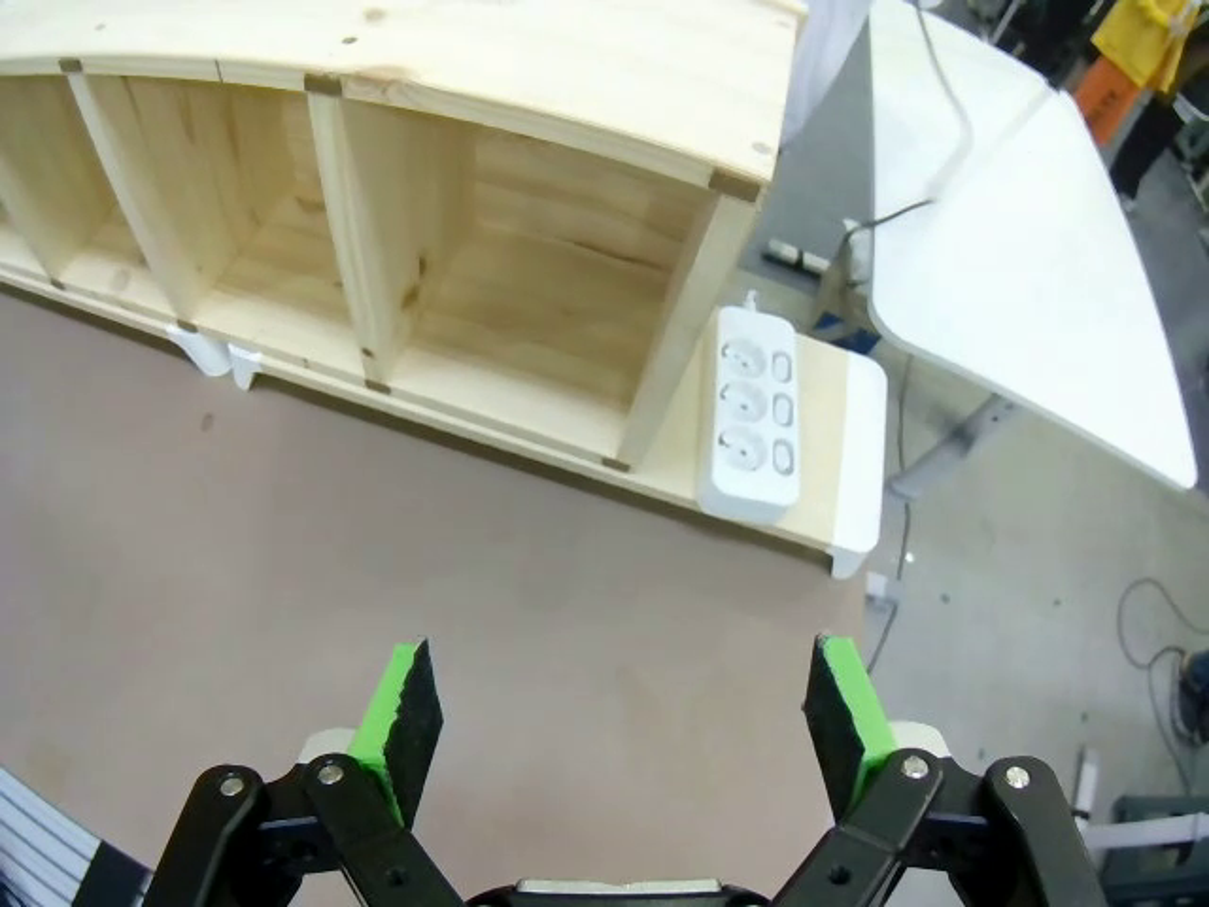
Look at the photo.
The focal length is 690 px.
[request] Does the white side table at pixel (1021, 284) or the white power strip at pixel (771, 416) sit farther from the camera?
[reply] the white side table
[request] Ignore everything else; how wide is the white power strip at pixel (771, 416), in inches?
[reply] approx. 2.8 inches
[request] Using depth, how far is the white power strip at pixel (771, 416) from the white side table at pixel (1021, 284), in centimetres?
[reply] approx. 60.3 centimetres
